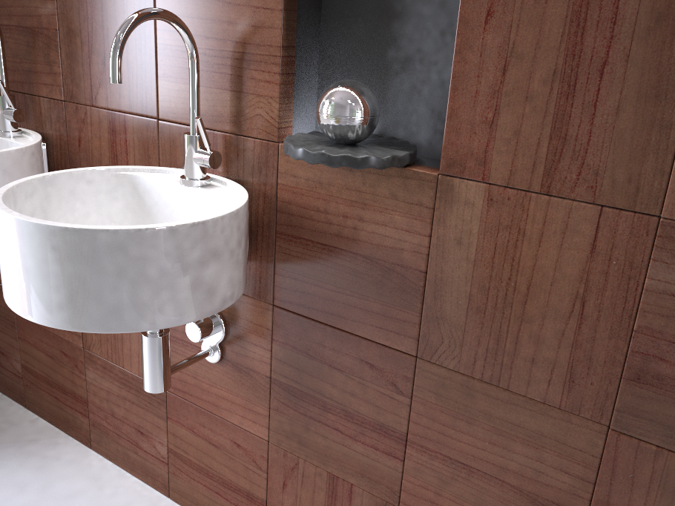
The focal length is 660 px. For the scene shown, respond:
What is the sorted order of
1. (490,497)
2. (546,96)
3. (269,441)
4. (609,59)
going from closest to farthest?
(609,59) < (546,96) < (490,497) < (269,441)

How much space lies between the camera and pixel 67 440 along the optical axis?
6.08 ft

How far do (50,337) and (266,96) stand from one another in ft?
3.44

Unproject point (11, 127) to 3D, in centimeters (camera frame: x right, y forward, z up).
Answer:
(-78, 156, 30)

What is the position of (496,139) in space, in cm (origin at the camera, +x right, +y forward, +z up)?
(23, 95, 16)

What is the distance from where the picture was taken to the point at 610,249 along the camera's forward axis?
0.90 meters

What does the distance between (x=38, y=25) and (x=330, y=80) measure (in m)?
0.74

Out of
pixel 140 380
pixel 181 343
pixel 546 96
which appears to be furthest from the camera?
pixel 140 380

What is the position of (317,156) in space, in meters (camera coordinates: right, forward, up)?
(-0.03, 1.00, 0.15)

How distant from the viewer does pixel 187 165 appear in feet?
4.02

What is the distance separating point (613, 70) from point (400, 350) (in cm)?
55

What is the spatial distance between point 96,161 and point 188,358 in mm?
508

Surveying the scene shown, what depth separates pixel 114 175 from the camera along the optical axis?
1.29m

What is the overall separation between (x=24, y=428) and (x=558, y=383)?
1567 millimetres

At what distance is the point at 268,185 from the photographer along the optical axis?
47.8 inches

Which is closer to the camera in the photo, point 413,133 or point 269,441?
point 413,133

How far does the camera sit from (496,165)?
96 cm

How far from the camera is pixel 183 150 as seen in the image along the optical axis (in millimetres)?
1319

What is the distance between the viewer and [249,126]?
3.95ft

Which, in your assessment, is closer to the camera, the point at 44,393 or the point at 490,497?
the point at 490,497

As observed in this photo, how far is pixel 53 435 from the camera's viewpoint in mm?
1871

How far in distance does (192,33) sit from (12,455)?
1.27 meters

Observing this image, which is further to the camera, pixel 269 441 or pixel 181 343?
pixel 181 343
